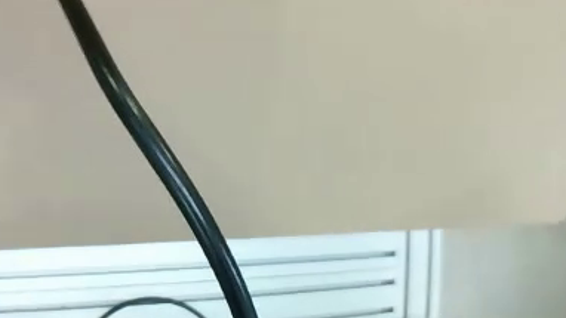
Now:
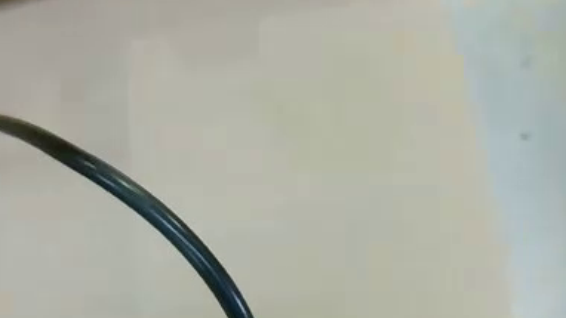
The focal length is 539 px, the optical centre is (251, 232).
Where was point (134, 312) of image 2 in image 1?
[276, 27]
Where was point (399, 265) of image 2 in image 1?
[512, 75]
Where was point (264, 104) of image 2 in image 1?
out of view
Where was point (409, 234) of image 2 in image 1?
[521, 52]
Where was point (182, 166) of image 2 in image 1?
out of view
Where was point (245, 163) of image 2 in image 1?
out of view
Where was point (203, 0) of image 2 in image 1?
out of view
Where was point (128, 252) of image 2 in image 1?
out of view
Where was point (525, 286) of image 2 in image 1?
[479, 242]
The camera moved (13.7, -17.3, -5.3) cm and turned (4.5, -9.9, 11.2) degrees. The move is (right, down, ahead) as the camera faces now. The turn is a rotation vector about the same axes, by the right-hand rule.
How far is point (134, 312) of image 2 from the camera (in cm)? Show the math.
In image 1: (276, 27)
Lens distortion: too large to triangulate
Estimated depth ≈ 38.9 cm
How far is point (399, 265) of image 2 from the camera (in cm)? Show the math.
In image 1: (512, 75)
Lens distortion: too large to triangulate
Estimated depth ≈ 42.1 cm
